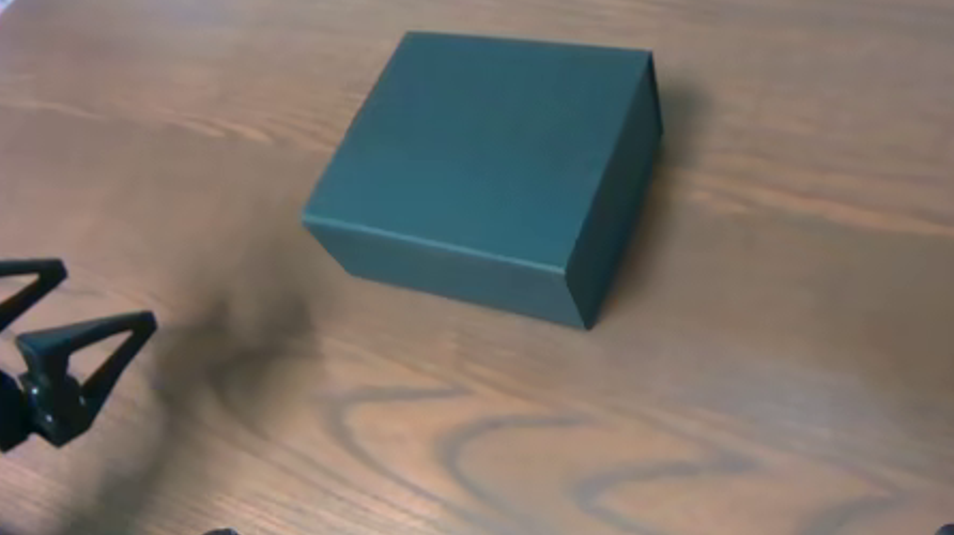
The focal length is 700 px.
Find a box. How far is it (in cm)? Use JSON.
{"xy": [471, 208], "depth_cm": 44.7}
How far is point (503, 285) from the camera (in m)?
0.462
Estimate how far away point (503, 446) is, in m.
0.457
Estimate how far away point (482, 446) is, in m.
0.460
